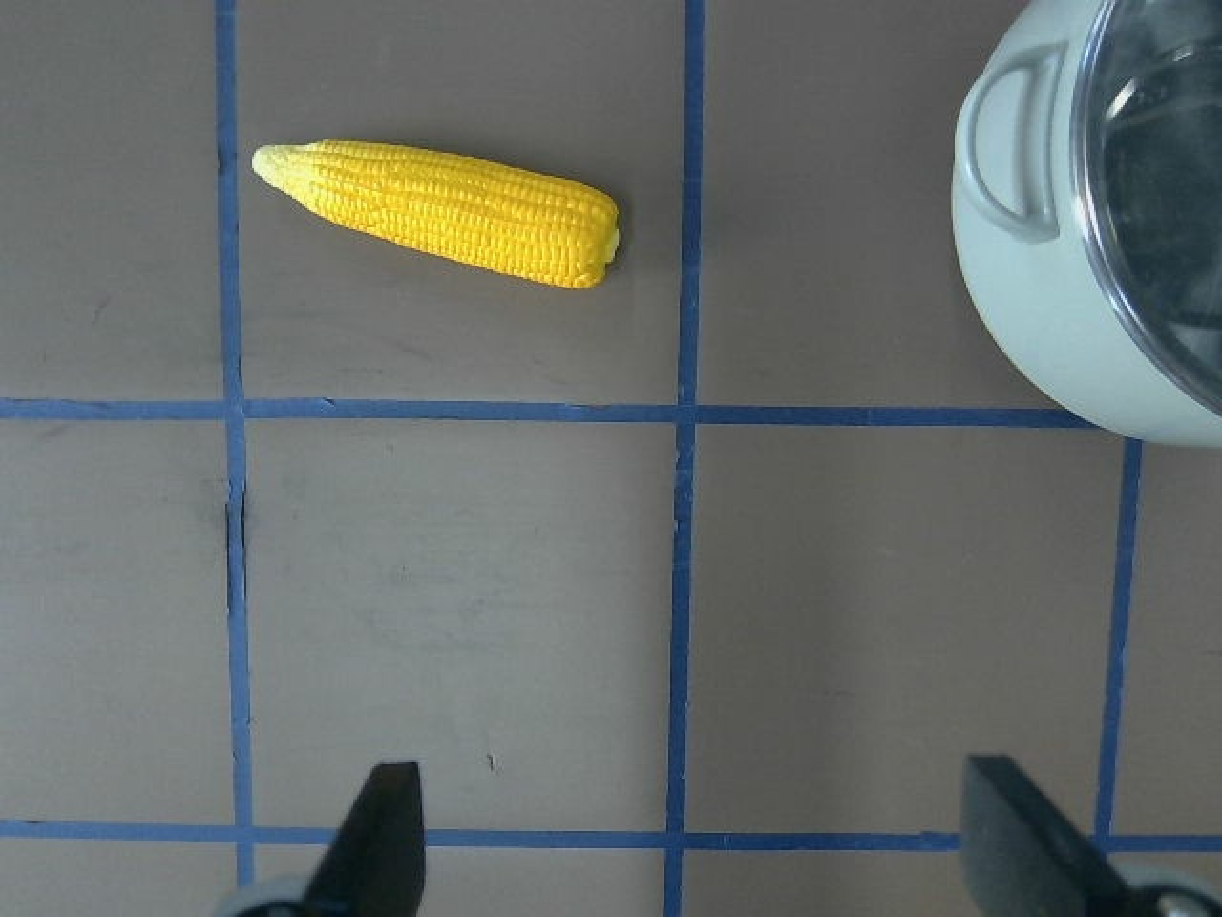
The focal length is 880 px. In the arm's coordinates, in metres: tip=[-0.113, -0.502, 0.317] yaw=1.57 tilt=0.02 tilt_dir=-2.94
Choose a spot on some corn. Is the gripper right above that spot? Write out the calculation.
Corn: at (447, 207)
Going straight down, the gripper lands at: (642, 519)
Offset right in the picture ≈ -0.091 m
Offset up in the picture ≈ 0.156 m
Picture right, in the arm's axes = (cos(yaw), sin(yaw)) = (cos(1.57), sin(1.57)) = (0.001, 1.000)
Picture up, in the arm's axes = (-sin(yaw), cos(yaw)) = (-1.000, 0.001)
Move = offset right * picture right + offset up * picture up = -0.091 * (0.001, 1.000) + 0.156 * (-1.000, 0.001) = (-0.156, -0.091) m
Goal = tip + move = (-0.113, -0.502) + (-0.156, -0.091) = (-0.269, -0.593) m
Length of the move = sqrt((-0.156)^2 + (-0.091)^2) = 0.181 m
Lined up (within 0.02 m)? 0.181 >= 0.02, so no
